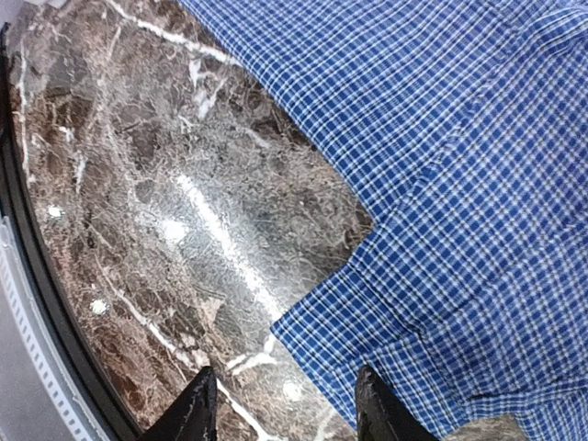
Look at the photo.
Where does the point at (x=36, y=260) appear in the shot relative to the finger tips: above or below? above
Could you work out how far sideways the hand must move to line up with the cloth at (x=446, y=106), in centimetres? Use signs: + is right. 7.3
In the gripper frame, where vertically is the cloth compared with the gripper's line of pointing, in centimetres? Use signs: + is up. 8.1
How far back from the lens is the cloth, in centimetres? 12.5
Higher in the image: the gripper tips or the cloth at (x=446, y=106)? the cloth at (x=446, y=106)
